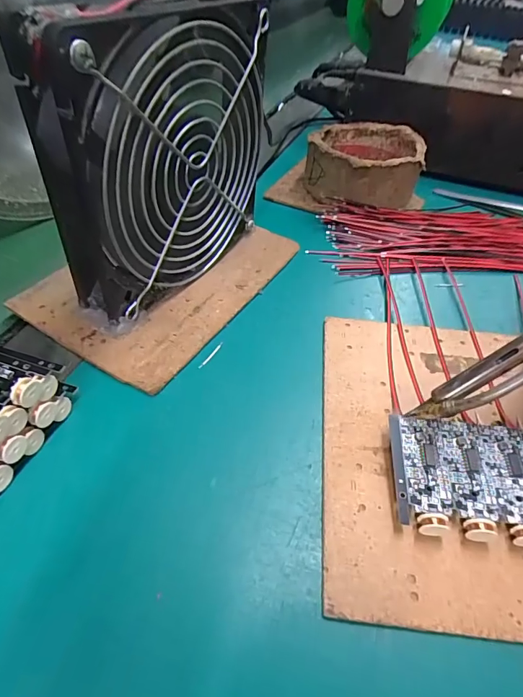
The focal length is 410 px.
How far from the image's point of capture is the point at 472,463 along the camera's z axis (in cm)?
15.6

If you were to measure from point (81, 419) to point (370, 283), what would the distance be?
0.571 feet

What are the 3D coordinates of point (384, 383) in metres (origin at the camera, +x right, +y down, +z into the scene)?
(0.056, 0.016, 0.190)

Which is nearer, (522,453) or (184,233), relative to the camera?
(522,453)

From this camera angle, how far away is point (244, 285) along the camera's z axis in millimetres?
233

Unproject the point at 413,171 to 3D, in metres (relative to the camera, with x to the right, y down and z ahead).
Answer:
(0.104, -0.121, 0.280)

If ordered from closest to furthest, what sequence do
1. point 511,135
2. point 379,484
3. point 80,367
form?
point 379,484
point 80,367
point 511,135

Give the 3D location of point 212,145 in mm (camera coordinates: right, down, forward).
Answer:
(-23, -95, 192)

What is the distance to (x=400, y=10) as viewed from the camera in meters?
0.291

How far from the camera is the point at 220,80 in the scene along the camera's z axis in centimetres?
17.5

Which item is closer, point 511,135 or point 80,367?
point 80,367

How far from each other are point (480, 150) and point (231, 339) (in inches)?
10.64

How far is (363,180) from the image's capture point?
27.5cm

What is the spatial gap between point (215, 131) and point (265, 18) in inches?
2.16

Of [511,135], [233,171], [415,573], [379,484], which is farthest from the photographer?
[511,135]

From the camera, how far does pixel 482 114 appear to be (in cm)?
30.8

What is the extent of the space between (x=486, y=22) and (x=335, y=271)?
3.126ft

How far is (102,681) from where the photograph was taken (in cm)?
13.4

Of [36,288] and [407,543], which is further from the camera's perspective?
[36,288]

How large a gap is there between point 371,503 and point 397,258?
164 mm

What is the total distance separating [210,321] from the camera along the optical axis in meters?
0.212

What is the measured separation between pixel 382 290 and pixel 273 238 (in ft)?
0.254

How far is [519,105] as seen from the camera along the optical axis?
11.72 inches
